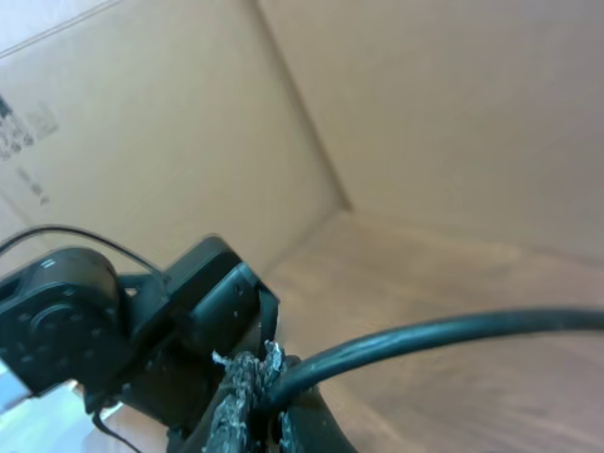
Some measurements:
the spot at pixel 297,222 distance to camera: 1077 mm.
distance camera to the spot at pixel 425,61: 626 mm.
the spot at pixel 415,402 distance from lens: 569 mm.
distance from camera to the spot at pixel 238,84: 920 mm.
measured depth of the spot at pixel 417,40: 616 mm.
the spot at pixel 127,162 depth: 820 mm.
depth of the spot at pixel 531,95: 538 mm.
